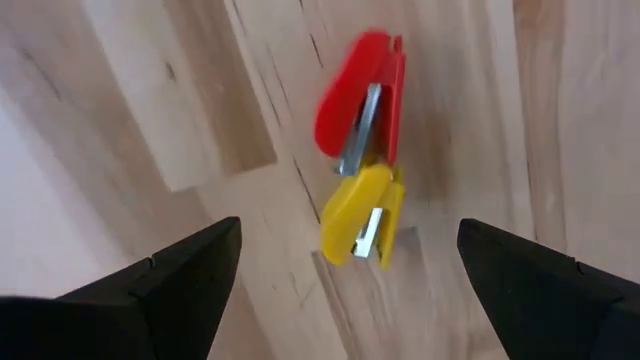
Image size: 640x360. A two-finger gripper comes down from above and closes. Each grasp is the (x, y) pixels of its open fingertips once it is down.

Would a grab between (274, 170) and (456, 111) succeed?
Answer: Yes

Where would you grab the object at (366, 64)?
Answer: [[287, 160], [430, 151]]

